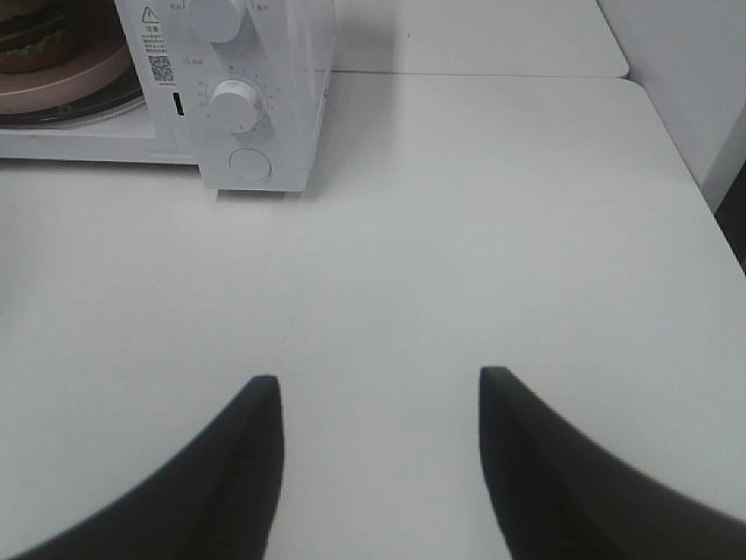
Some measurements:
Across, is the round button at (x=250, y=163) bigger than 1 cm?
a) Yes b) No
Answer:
a) Yes
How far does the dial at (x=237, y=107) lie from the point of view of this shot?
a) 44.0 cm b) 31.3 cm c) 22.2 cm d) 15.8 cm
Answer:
a) 44.0 cm
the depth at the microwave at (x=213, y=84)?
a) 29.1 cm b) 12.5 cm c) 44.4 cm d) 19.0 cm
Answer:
c) 44.4 cm
